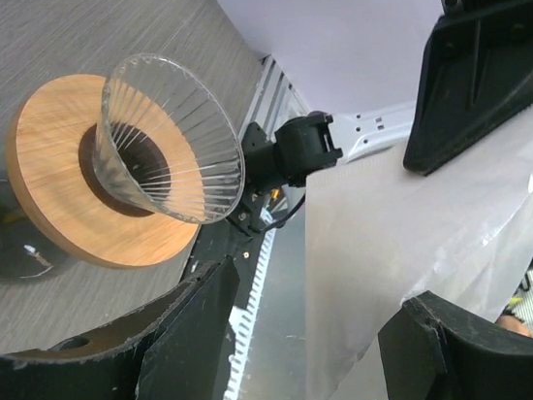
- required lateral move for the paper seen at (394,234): right
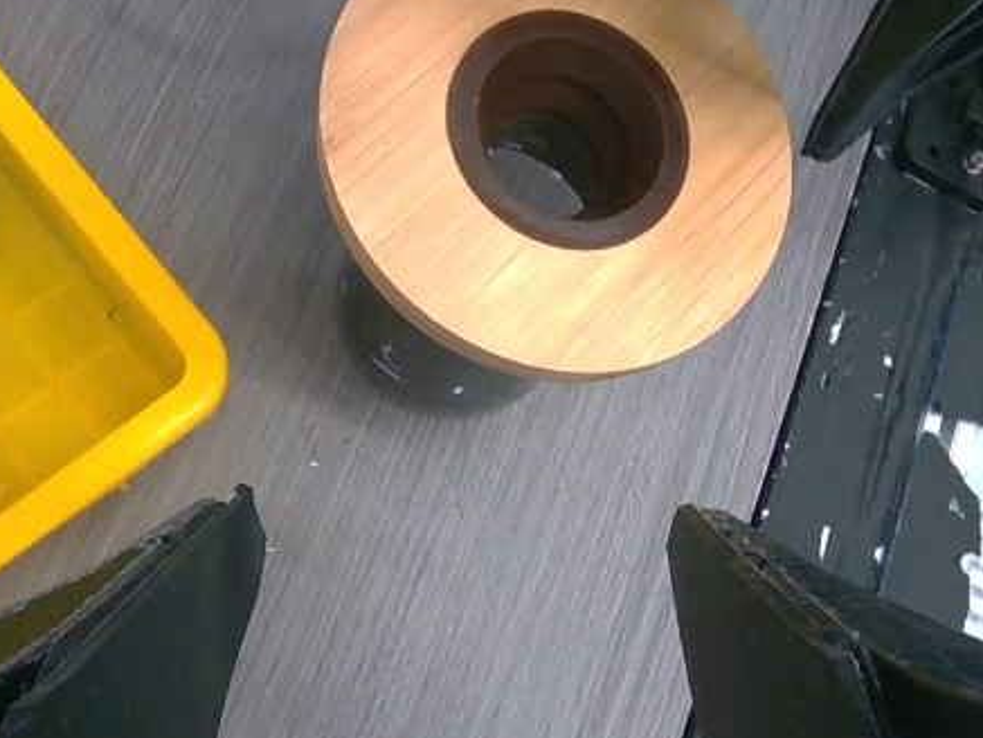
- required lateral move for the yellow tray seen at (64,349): left
